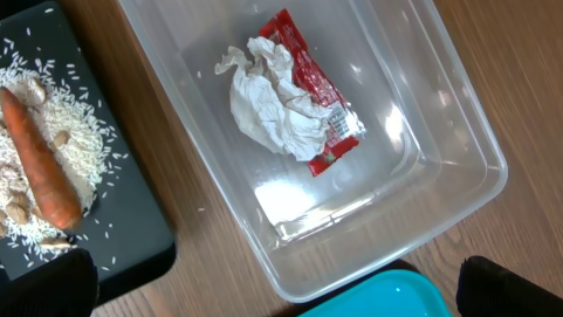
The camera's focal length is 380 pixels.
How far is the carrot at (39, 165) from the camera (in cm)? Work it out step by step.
True size ~ 13.1 cm
Edges: (1, 87), (70, 227)
Size in pixels = sqrt((70 - 1)**2 + (227 - 87)**2) = 156 px
Distance from the camera = focal length * true size / size in pixels = 380 * 13.1 / 156 = 31.9 cm
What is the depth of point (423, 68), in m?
0.299
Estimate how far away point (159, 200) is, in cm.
35.0
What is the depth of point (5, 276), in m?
0.337
